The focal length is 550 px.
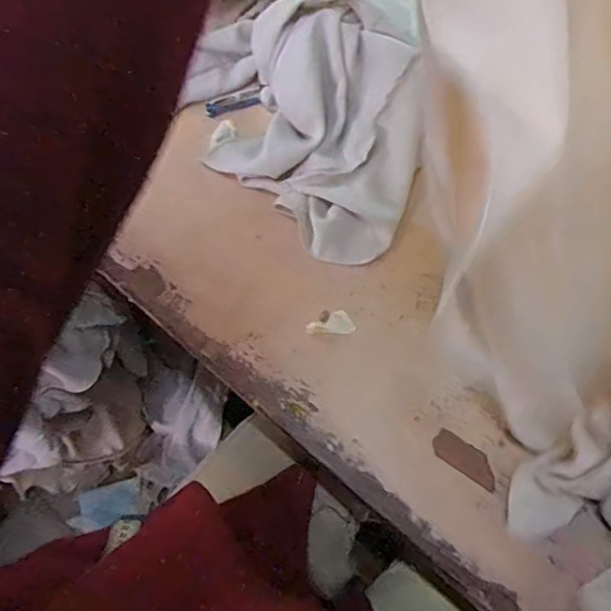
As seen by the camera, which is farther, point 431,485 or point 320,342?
point 320,342

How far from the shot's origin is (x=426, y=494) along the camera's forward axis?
0.42 metres

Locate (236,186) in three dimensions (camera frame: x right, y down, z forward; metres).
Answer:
(-0.067, -0.116, 0.533)

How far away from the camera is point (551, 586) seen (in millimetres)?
392

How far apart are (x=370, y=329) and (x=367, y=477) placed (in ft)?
0.41

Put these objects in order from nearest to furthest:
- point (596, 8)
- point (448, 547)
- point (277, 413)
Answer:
point (596, 8)
point (448, 547)
point (277, 413)

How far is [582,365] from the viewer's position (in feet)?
1.32

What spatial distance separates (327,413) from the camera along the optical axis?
0.44 metres

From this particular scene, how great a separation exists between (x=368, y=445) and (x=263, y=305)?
15.1 cm

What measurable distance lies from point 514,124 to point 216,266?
29.9 centimetres

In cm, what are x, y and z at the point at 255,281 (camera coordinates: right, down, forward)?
(-4.6, -2.2, 50.2)

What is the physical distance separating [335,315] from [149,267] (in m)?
0.17

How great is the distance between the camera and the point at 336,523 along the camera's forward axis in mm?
594

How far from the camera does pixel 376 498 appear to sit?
0.42m

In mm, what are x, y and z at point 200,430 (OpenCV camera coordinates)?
(-193, 228, 1005)

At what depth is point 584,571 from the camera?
393 mm

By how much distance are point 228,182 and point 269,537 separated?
0.35 m

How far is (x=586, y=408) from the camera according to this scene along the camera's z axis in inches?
15.93

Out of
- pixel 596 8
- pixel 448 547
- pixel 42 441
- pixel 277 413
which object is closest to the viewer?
pixel 596 8

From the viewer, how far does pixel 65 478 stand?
1.11m

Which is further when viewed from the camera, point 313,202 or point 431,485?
point 313,202

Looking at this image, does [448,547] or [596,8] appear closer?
[596,8]

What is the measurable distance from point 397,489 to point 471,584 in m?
0.08
